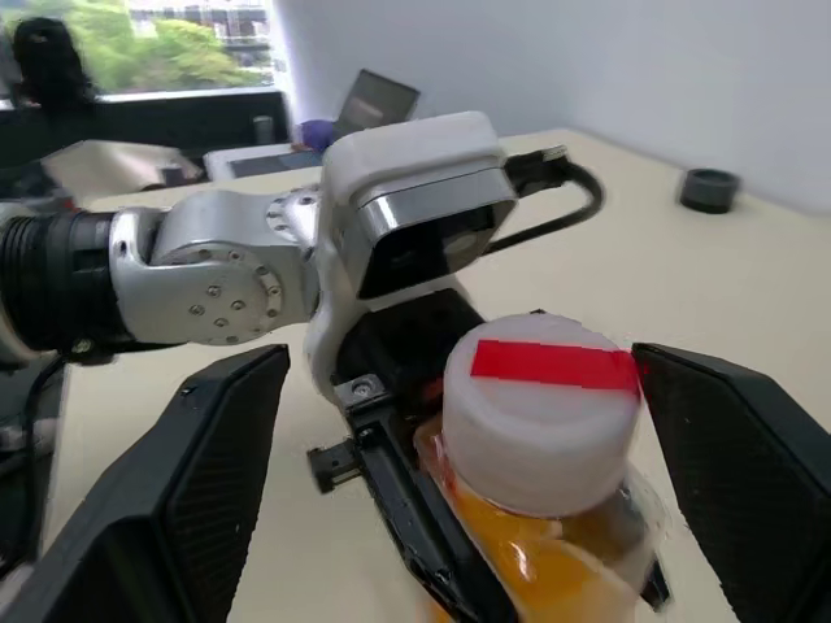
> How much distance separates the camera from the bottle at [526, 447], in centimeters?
Somewhere near 9.2 cm.
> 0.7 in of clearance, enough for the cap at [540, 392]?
No
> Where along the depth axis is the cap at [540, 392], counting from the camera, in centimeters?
About 9.8 cm from the camera.
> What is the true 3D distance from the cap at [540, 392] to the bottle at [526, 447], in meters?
Best guess: 0.012 m.
